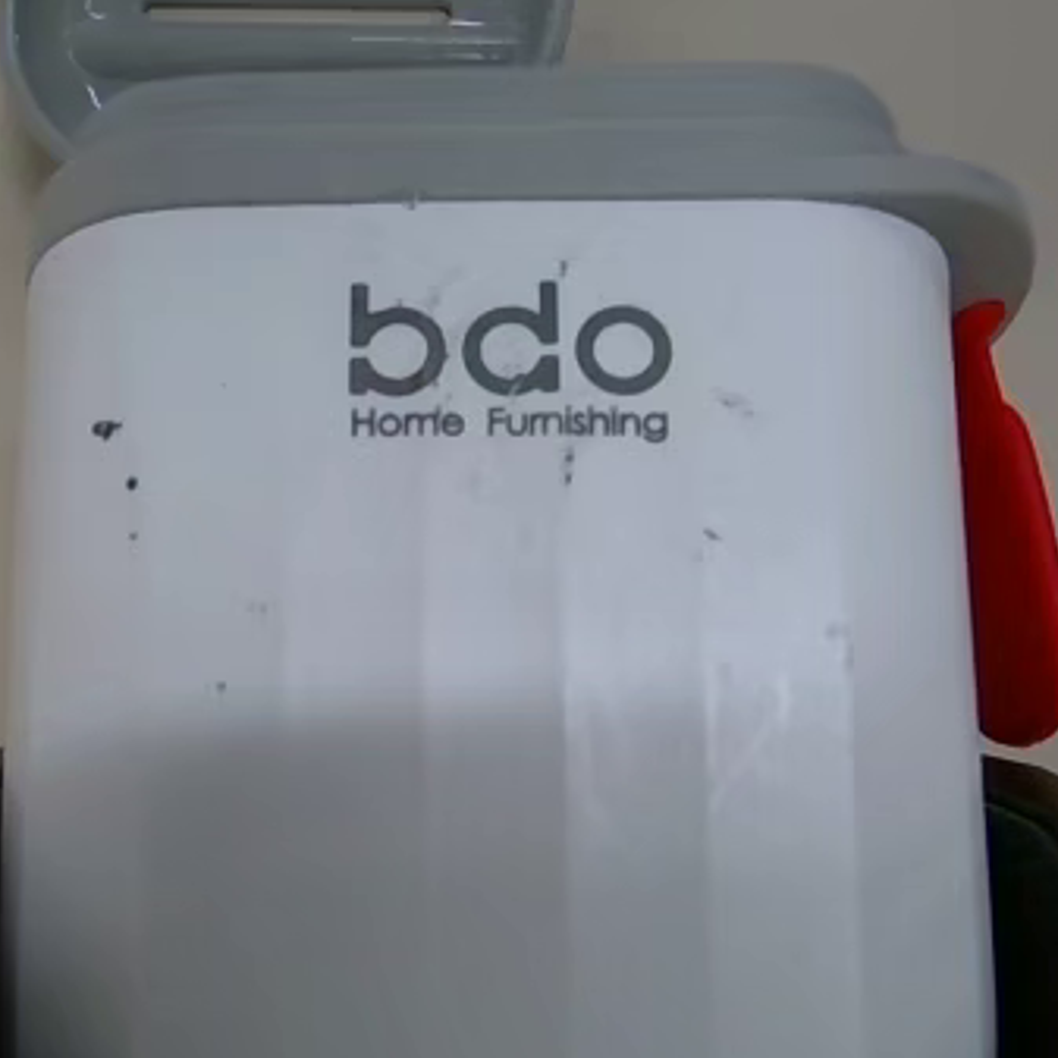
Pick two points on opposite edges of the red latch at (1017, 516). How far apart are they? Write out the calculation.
Real size ≈ 3.1 cm
Opposite edges: (1003, 307), (1034, 746)
Size in pixels = √((1034 − 1003)² + (746 − 307)²) = 440 px
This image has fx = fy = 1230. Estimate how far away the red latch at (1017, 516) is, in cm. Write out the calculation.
Depth = focal length × real size ÷ size in pixels = 1230 × 3.1 ÷ 440 = 8.7 cm
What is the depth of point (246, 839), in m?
0.068
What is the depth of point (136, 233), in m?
0.077
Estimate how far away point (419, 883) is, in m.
0.067
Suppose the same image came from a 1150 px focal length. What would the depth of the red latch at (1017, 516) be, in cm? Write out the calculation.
Depth = focal length × real size ÷ size in pixels = 1150 × 3.1 ÷ 440 = 8.1 cm
